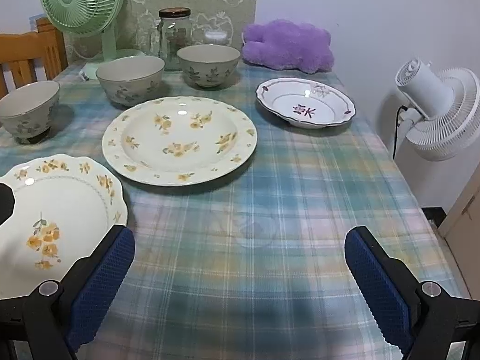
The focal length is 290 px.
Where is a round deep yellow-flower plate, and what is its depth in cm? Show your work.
Position in the image: (179, 139)
Opposite edges: (101, 146), (258, 136)
Span in pixels = sqrt((258 - 101)^2 + (146 - 136)^2) = 157 px
Actual span: about 19.7 cm
Distance = focal length * actual span / span in pixels = 290 * 19.7 / 157 = 36.4 cm
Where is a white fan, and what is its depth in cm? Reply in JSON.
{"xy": [445, 112], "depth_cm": 57.4}
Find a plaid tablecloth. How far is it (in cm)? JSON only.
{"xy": [288, 204], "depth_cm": 31.2}
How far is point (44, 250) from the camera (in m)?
0.23
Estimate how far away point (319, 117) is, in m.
0.47
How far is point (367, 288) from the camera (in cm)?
8.6
